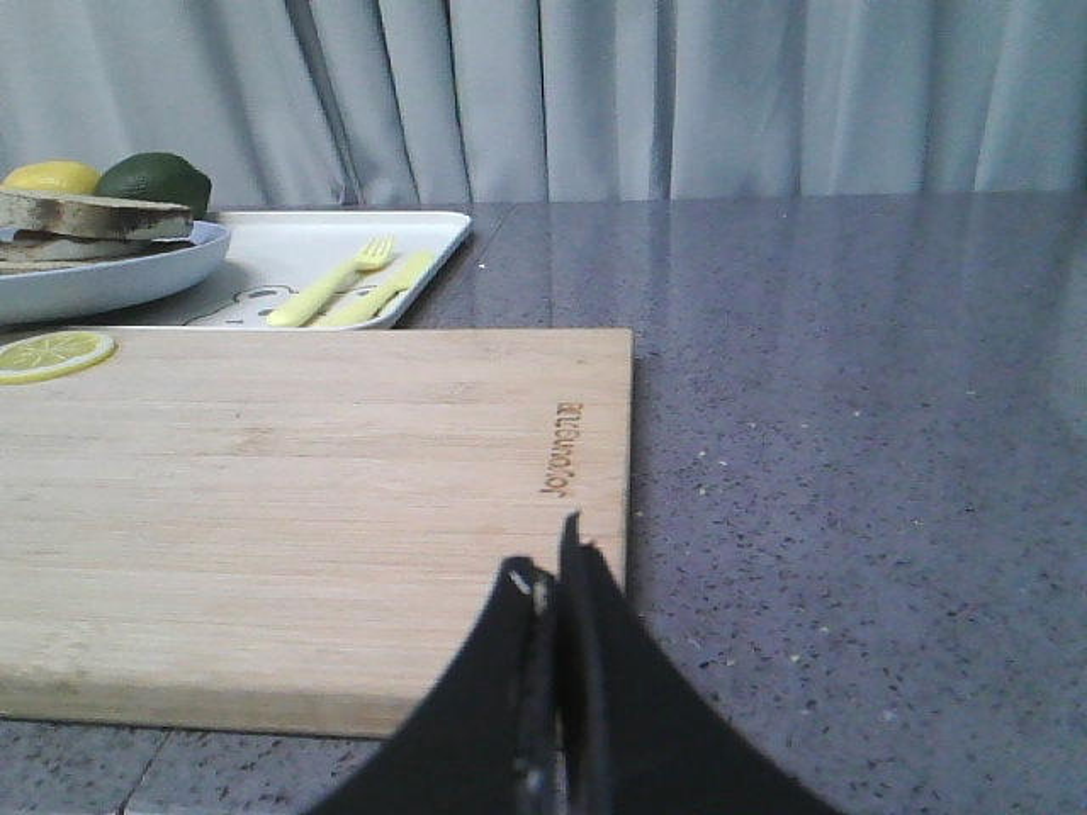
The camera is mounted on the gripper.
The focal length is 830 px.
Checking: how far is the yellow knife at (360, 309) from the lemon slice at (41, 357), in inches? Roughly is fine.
Approximately 6 inches
